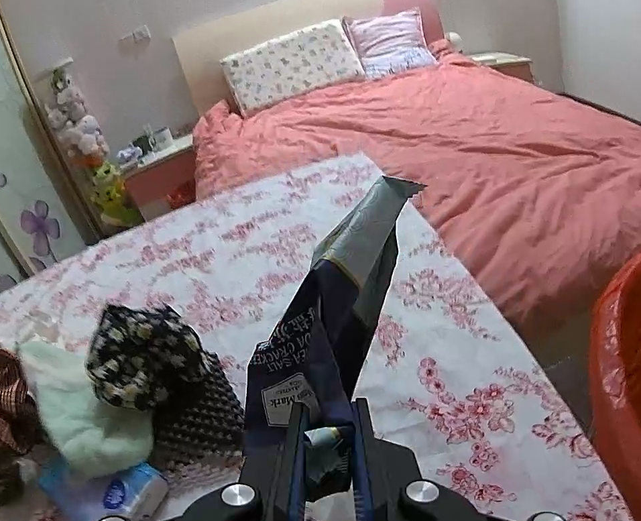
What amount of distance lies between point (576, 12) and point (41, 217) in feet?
11.511

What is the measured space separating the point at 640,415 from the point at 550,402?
0.282 metres

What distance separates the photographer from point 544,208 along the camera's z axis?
71.0cm

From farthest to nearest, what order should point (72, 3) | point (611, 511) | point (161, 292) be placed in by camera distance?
point (72, 3)
point (161, 292)
point (611, 511)

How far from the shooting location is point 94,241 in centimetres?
223.0

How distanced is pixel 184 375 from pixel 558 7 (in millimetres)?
3325

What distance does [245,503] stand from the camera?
0.068 m

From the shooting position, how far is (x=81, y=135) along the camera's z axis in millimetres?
1859

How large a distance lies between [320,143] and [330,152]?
0.464 feet

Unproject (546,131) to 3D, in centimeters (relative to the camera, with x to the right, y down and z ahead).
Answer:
(65.5, -40.1, 105.0)

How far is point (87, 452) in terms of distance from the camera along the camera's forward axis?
0.165 meters

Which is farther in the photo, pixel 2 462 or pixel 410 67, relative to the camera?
pixel 410 67

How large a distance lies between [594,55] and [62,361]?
3.198 metres

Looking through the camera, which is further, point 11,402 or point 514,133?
point 514,133

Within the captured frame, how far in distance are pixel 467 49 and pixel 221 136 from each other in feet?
5.607

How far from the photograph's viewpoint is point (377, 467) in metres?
0.080

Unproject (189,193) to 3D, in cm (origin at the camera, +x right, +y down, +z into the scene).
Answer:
(-62.4, -33.1, 189.9)

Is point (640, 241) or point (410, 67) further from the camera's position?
point (410, 67)

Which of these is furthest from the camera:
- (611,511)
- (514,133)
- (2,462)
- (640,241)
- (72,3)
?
(72,3)

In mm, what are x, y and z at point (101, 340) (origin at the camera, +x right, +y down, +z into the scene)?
(-116, 39, 194)

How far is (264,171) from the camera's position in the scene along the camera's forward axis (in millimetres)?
1235

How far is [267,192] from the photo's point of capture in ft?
1.439

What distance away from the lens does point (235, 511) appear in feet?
0.216
